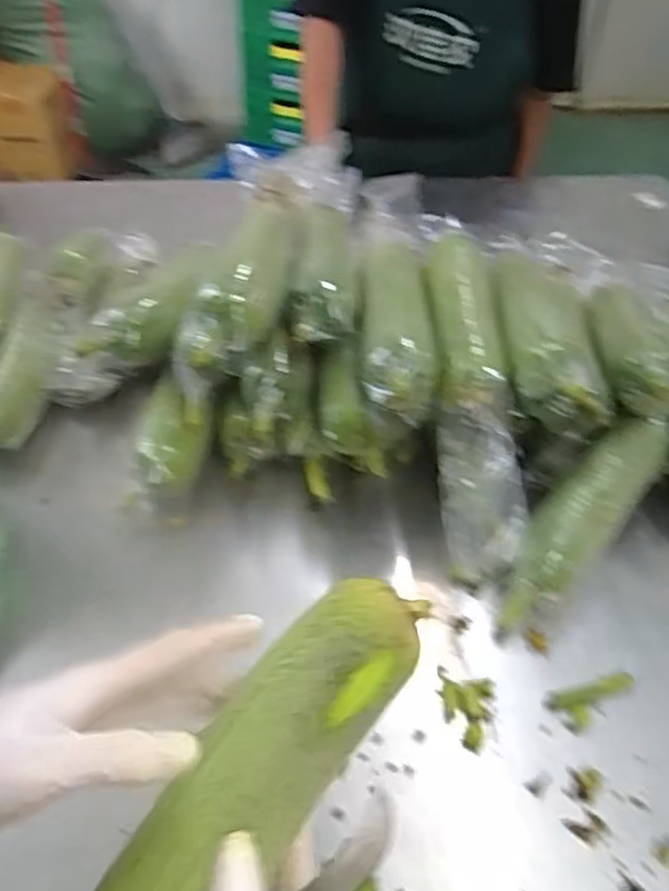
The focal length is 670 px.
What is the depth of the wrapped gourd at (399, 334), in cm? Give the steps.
Opposite edges: (399, 242), (406, 425)
Actual span ≈ 16.9 cm
Span in the image = √((406 − 399)² + (425 − 242)²) = 183 px
Depth = focal length × actual span ÷ span in the image = 670 × 16.9 ÷ 183 = 61.9 cm
